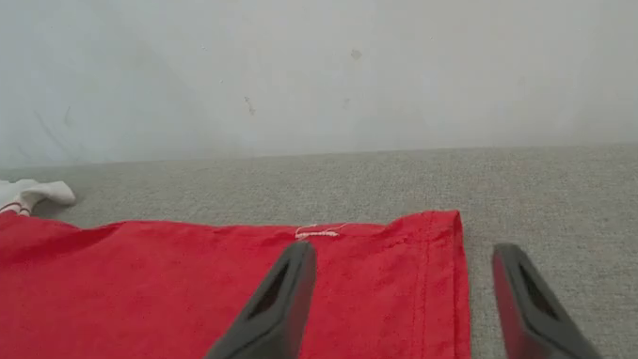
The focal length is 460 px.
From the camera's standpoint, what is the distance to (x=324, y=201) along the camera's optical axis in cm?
30.3

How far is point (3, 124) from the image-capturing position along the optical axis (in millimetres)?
630

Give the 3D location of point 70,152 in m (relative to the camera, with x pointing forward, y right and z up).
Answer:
(0.630, -0.300, 0.032)

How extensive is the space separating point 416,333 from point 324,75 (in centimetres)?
33.4

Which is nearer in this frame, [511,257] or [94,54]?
[511,257]

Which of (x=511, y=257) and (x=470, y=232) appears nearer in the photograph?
(x=511, y=257)

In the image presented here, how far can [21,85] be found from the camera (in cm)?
58.7

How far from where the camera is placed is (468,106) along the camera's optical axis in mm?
452

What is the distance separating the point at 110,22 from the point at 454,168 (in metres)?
0.39

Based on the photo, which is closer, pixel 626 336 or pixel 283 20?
pixel 626 336

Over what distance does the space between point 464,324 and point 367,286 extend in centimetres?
5.0

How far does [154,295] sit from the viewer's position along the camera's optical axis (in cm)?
24.3

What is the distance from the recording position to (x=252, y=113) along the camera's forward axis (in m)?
0.52

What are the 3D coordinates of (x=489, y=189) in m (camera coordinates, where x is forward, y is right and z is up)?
(0.282, 0.107, -0.006)

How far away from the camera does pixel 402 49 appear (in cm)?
43.9

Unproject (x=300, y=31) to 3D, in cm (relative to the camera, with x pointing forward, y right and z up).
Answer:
(45.8, -1.6, 14.1)

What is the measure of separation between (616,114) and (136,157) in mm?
539

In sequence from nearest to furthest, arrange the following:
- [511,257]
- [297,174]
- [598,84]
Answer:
1. [511,257]
2. [297,174]
3. [598,84]

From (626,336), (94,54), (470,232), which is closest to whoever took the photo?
(626,336)

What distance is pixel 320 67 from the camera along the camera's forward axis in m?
0.47

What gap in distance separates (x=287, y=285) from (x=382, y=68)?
1.283ft

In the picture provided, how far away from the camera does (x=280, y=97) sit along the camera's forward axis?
0.50m

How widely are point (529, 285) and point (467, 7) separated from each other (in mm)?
370
